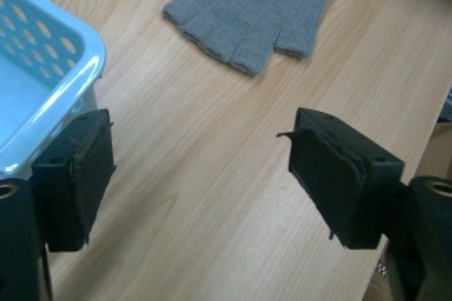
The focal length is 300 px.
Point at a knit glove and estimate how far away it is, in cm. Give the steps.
Position in the image: (248, 13)
Opposite edges: (174, 22), (318, 22)
Apparent span = 318 - 174 = 144 px
Physical span ≈ 12.1 cm
Depth = focal length * physical span / apparent span = 300 * 12.1 / 144 = 25.2 cm
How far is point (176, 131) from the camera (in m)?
0.204
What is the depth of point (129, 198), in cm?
18.3
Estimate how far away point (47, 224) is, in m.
0.076
